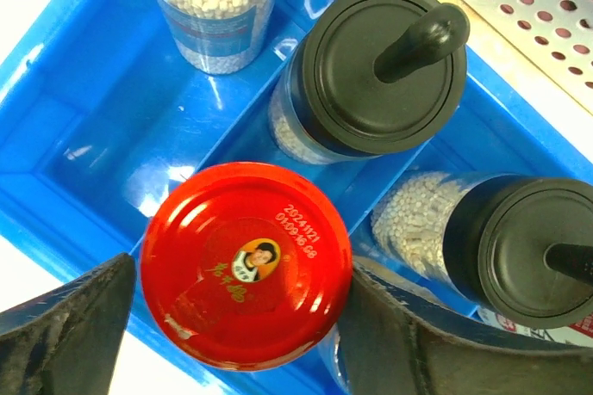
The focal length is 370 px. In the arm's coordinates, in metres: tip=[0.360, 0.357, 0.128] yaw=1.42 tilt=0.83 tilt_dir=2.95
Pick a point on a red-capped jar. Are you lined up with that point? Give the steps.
Red-capped jar: pixel (247, 258)
Spot straight below the gripper: (231, 260)
Offset right in the picture ≈ 0.004 m
Offset up in the picture ≈ 0.007 m
Picture right, in the arm's axes = (cos(yaw), sin(yaw)) = (cos(1.42), sin(1.42)) = (0.150, 0.989)
Picture up, in the arm's axes = (-sin(yaw), cos(yaw)) = (-0.989, 0.150)
Move = offset right · picture right + offset up · picture up = 0.004 · (0.150, 0.989) + 0.007 · (-0.989, 0.150) = (-0.006, 0.005) m
Target = tip + move = (0.360, 0.357) + (-0.006, 0.005) = (0.354, 0.362) m
Length of the move = √((-0.006)² + 0.005²) = 0.008 m
Lined up (within 0.02 m)? 0.008 < 0.02, so yes
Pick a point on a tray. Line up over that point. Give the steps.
Tray: pixel (97, 120)
Spot straight below the gripper: (231, 260)
Offset right in the picture ≈ -0.083 m
Offset up in the picture ≈ 0.073 m
Picture right, in the arm's axes = (cos(yaw), sin(yaw)) = (cos(1.42), sin(1.42)) = (0.150, 0.989)
Picture up, in the arm's axes = (-sin(yaw), cos(yaw)) = (-0.989, 0.150)
Move = offset right · picture right + offset up · picture up = -0.083 · (0.150, 0.989) + 0.073 · (-0.989, 0.150) = (-0.085, -0.071) m
Target = tip + move = (0.360, 0.357) + (-0.085, -0.071) = (0.275, 0.286) m
Length of the move = √((-0.085)² + (-0.071)²) = 0.111 m
Already lined up (within 0.02 m)? 0.111 ≥ 0.02, so no
